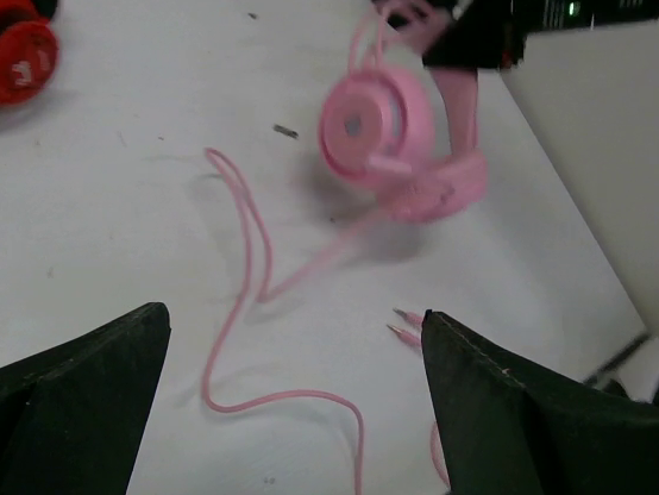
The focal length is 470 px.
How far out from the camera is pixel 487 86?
834 millimetres

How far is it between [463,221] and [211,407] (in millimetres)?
407

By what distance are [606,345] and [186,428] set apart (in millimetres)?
613

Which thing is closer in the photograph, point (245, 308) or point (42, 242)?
point (42, 242)

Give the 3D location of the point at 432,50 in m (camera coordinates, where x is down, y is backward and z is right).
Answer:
(-0.204, -0.494, 0.106)

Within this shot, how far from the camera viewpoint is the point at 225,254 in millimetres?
394

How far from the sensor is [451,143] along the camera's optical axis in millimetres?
512

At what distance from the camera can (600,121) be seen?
30.93 inches

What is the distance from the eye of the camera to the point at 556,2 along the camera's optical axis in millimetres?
416

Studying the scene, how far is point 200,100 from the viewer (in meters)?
0.453

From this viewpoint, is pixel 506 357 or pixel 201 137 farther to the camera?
pixel 201 137

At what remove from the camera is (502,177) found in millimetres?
718

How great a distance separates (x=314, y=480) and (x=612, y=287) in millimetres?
634

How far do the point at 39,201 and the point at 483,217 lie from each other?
0.522 metres

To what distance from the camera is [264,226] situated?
42.9 centimetres

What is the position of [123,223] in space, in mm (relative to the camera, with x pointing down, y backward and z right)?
(-19, -354, -159)

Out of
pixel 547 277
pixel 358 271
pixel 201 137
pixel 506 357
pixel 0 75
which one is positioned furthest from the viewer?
pixel 547 277

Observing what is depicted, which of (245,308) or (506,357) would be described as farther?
(245,308)

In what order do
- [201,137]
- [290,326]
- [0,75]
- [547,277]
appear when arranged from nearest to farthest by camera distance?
[0,75] < [290,326] < [201,137] < [547,277]

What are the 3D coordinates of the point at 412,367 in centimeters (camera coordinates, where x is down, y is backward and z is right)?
(11.7, -45.4, 8.0)

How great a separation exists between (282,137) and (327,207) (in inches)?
3.49

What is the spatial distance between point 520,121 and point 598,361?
0.430m

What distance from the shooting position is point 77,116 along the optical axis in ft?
1.222
